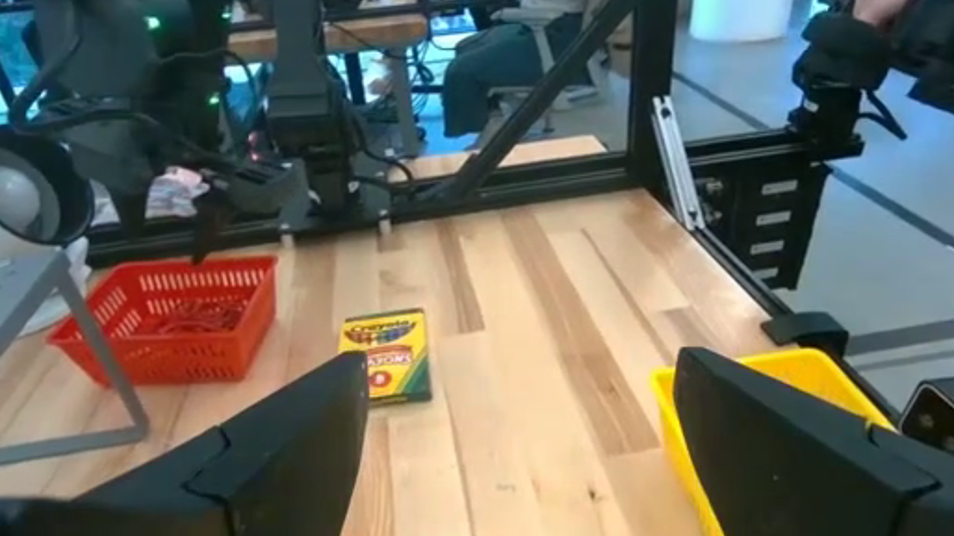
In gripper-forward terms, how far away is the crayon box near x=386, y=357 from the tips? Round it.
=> Approximately 33 centimeters.
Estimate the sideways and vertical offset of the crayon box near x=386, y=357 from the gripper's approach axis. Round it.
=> 8 centimeters to the left, 17 centimeters down.
